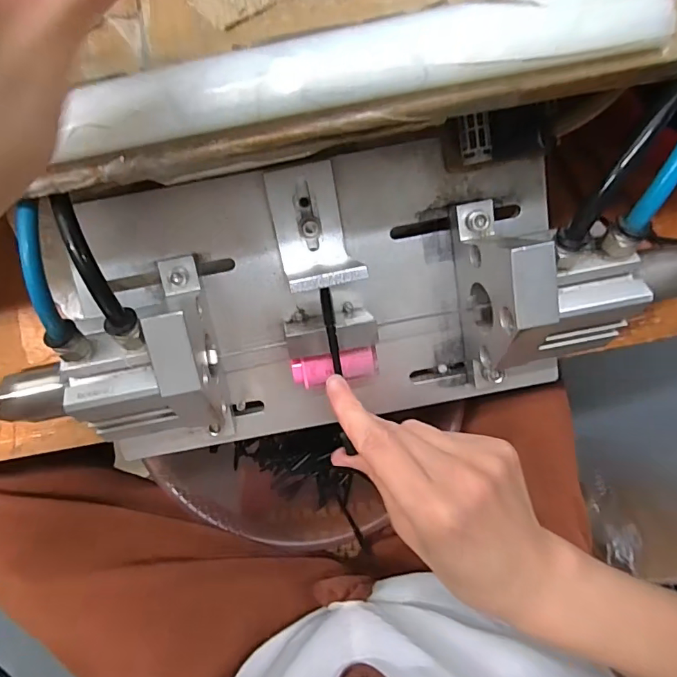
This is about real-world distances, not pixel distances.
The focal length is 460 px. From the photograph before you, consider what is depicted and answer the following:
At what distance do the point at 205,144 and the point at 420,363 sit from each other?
183 millimetres

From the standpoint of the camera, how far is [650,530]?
640 mm

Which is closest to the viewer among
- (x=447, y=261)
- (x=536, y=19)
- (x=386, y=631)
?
(x=536, y=19)

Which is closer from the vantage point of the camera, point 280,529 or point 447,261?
point 447,261

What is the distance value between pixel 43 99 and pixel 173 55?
9.9 cm

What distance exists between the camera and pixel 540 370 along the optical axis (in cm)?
30.5

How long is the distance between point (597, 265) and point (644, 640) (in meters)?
0.19

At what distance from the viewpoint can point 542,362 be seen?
0.31 m

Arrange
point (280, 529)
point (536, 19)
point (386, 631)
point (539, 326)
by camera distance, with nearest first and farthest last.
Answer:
point (536, 19)
point (539, 326)
point (386, 631)
point (280, 529)

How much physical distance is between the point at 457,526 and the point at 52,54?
21.4 centimetres

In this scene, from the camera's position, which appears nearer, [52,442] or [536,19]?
[536,19]

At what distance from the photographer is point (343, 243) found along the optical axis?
260 mm

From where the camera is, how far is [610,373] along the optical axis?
51.51 inches

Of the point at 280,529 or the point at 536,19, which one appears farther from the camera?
the point at 280,529

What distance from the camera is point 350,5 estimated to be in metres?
0.17

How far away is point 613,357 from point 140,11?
4.523 ft

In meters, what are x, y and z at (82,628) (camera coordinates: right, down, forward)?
(-0.213, 0.237, 0.376)

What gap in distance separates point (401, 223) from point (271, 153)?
10.7 cm

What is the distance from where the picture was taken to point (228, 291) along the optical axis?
10.36 inches

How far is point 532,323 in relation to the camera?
0.724 feet

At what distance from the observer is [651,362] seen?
1.27m

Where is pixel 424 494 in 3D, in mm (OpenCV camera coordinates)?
(36, 67, 213)

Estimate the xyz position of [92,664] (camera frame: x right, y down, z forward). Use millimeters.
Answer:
(-200, 260, 370)
